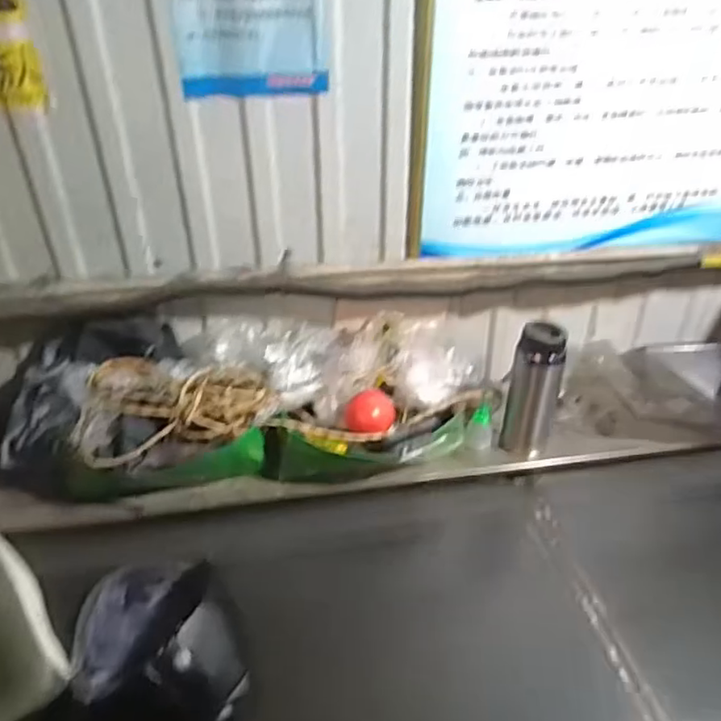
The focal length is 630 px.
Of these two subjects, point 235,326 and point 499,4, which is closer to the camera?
point 499,4

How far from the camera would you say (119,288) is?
94.4 centimetres

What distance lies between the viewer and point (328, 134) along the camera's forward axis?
0.902 metres

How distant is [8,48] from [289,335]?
555 millimetres

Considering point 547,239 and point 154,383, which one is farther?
point 547,239

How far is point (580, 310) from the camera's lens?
1.150 m

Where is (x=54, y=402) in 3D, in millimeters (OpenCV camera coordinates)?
(-464, 64, 955)

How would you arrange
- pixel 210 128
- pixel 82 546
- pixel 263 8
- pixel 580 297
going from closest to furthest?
1. pixel 263 8
2. pixel 210 128
3. pixel 82 546
4. pixel 580 297

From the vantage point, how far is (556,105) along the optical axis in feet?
3.029

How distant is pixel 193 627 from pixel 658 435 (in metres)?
0.811

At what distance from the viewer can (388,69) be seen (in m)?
0.859

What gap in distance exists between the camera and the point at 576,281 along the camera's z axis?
106.9 cm

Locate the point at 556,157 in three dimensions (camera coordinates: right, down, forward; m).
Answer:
(0.304, -0.314, 0.974)

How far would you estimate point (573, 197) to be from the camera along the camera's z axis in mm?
1017

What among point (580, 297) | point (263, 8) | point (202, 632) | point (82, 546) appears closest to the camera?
point (202, 632)

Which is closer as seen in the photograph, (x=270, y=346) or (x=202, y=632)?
(x=202, y=632)

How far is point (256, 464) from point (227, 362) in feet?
0.567

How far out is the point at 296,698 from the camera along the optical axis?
96.8 cm

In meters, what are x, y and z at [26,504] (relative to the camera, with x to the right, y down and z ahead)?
(-0.528, 0.227, 0.995)

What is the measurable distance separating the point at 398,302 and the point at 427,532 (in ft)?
1.257

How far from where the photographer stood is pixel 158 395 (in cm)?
93.6

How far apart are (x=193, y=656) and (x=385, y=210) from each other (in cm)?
67.1

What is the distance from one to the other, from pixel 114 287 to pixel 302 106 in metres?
0.384
